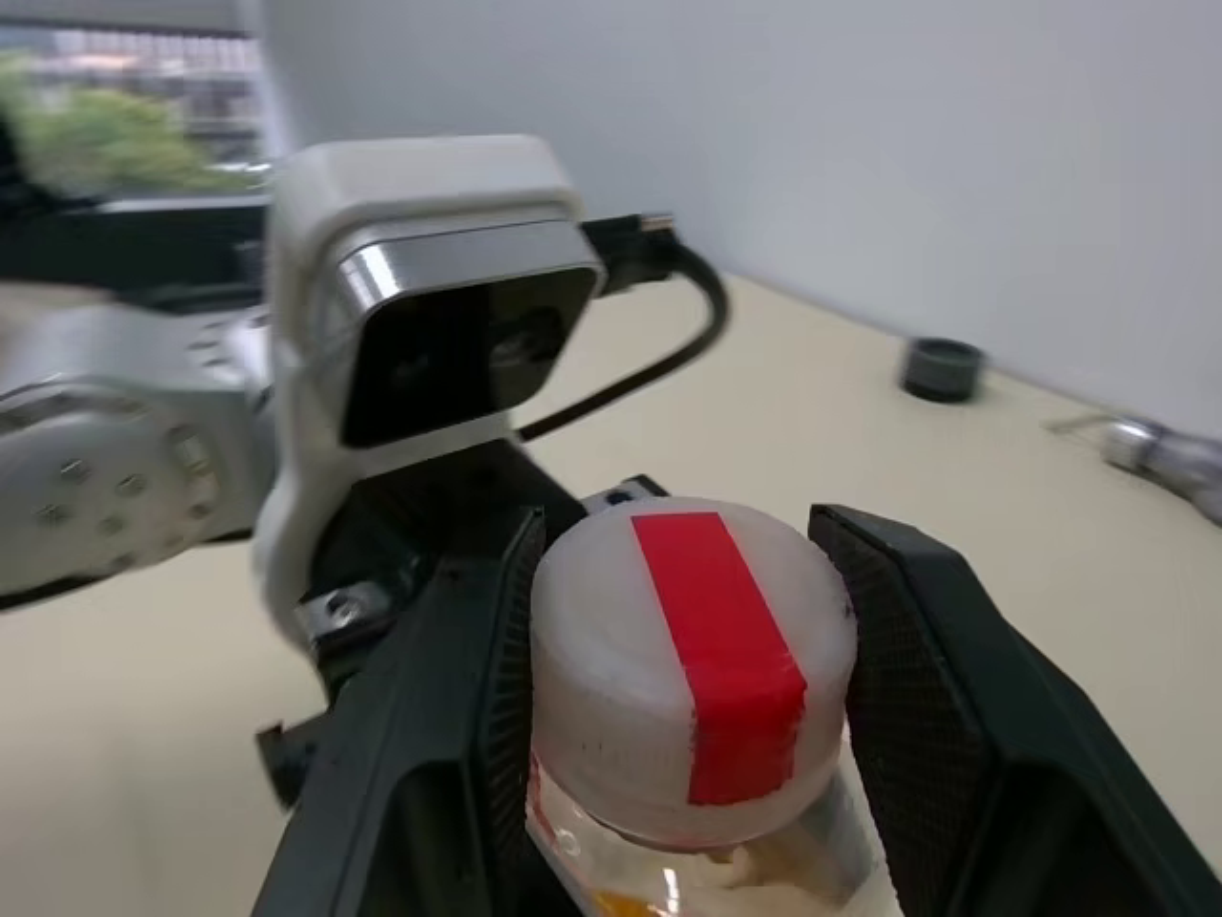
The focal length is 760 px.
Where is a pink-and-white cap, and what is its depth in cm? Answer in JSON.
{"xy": [688, 669], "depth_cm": 7.5}
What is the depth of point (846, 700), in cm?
8.6
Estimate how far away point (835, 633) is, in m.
0.08
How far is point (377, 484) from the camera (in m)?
0.15
